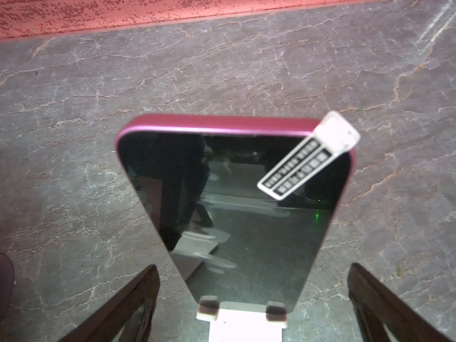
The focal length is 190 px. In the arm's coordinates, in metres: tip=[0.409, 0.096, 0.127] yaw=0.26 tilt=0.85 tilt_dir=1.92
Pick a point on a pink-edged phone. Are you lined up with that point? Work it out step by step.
Pink-edged phone: pixel (237, 208)
Spot straight below the gripper: (249, 274)
Offset right in the picture ~ 0.000 m
Offset up in the picture ~ 0.025 m
Picture right, in the arm's axes = (cos(yaw), sin(yaw)) = (cos(0.26), sin(0.26)) = (0.966, 0.257)
Picture up, in the arm's axes = (-sin(yaw), cos(yaw)) = (-0.257, 0.966)
Move = offset right * picture right + offset up * picture up = 0.000 * (0.966, 0.257) + 0.025 * (-0.257, 0.966) = (-0.006, 0.024) m
Target = tip + move = (0.409, 0.096) + (-0.006, 0.024) = (0.403, 0.120) m
Distance to move = sqrt((-0.006)**2 + 0.024**2) = 0.025 m
Lined up (within 0.02 m)? 0.025 >= 0.02, so no
